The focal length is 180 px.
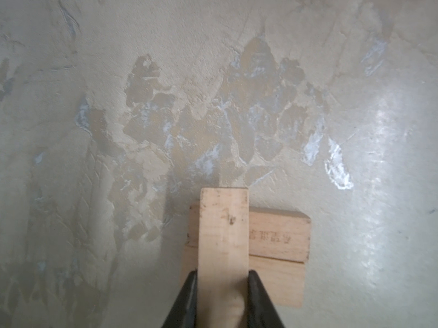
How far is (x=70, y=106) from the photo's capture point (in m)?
0.14

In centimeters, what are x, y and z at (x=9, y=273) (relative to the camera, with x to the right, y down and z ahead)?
(-16.2, 7.9, 14.8)

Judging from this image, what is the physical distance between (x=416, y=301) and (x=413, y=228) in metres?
0.04

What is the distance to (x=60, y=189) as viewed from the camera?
0.471 feet

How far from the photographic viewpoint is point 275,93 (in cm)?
12.7

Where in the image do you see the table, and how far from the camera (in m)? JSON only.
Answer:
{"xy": [369, 142], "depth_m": 0.120}

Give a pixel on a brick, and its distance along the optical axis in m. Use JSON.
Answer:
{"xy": [224, 227], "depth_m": 0.092}

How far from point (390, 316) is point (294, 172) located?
0.10 m

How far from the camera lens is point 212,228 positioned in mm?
92

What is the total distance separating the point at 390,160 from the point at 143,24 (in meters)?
0.20

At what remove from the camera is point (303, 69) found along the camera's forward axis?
4.91 inches

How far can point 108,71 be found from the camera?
0.14 metres

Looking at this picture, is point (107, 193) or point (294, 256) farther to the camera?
point (107, 193)

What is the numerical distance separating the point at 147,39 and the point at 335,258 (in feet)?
0.64

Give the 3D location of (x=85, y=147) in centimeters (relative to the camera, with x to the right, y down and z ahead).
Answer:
(-10.1, -1.2, 14.2)

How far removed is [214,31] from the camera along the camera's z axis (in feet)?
0.43

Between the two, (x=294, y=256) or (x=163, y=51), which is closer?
(x=294, y=256)

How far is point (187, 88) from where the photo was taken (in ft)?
0.44
